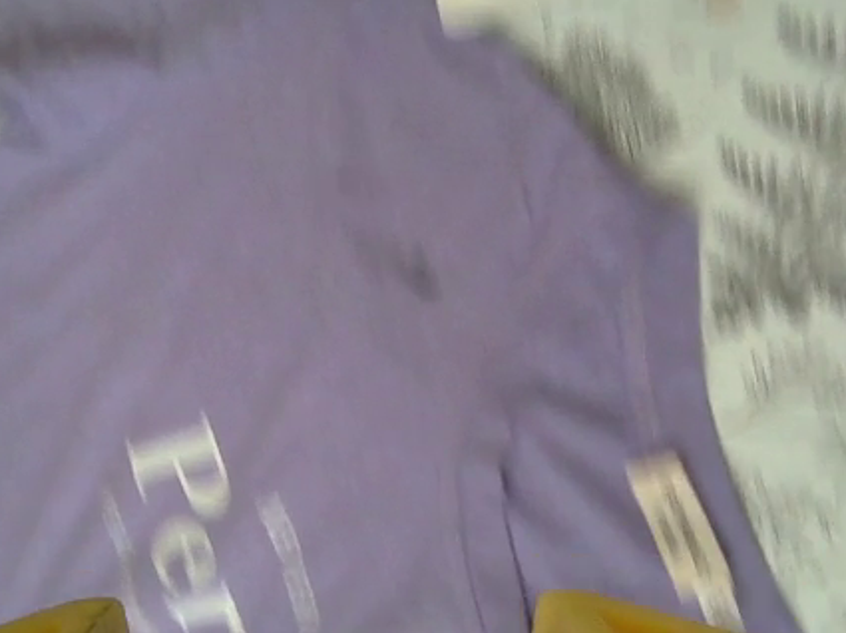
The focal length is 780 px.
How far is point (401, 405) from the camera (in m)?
0.283
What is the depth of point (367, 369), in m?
0.288
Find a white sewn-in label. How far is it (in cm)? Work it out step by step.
Location: (681, 528)
Opposite edges: (663, 556), (714, 534)
Span in pixels = sqrt((714 - 663)**2 + (556 - 534)**2) = 56 px
True span ~ 1.7 cm
Distance = focal length * true span / span in pixels = 780 * 1.7 / 56 = 23.7 cm
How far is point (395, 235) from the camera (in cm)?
27.8
